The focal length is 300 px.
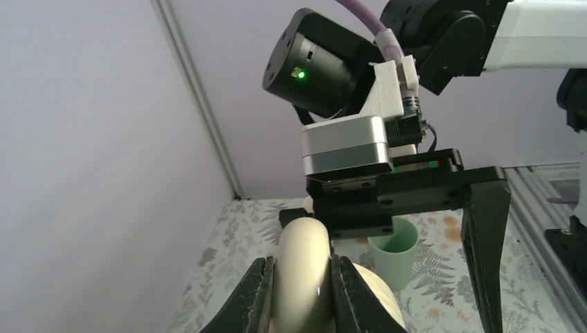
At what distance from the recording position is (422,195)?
18.1 cm

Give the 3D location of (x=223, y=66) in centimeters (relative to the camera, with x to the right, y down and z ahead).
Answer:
(-17.1, -23.9, 72.0)

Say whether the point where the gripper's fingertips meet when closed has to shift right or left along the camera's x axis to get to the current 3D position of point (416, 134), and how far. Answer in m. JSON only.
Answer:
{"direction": "right", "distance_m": 0.056}

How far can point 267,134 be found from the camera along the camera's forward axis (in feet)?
2.678

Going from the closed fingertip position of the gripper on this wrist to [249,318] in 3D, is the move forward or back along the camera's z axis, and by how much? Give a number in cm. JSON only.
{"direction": "back", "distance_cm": 3.4}

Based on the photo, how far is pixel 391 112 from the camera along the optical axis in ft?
0.458

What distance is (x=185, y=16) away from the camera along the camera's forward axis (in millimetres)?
665

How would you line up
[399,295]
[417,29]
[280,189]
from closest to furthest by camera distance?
[417,29]
[399,295]
[280,189]

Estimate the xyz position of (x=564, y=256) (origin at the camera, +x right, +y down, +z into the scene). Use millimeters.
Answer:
(492, 165, 541)

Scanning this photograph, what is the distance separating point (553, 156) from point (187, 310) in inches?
37.02

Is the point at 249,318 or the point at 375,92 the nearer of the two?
the point at 249,318

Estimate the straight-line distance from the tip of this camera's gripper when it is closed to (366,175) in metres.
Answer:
0.079

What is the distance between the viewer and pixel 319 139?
14.6 cm

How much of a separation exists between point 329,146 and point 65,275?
459 mm

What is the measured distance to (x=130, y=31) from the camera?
0.564m

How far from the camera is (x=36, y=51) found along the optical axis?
40.1 cm

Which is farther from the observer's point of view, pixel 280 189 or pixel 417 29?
pixel 280 189

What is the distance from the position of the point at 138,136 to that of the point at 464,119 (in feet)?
2.377

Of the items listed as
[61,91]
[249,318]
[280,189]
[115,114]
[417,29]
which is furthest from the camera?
[280,189]

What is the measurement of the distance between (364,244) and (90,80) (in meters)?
0.609

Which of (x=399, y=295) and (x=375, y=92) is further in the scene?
(x=399, y=295)

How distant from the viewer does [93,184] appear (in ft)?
1.525

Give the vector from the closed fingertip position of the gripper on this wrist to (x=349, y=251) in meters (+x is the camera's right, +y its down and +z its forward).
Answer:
(0.120, 0.156, 0.572)

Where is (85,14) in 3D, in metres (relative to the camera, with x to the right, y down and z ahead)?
(-0.335, -0.242, 0.475)

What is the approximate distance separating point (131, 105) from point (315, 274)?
0.578 metres

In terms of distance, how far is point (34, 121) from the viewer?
1.278 ft

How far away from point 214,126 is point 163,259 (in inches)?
14.14
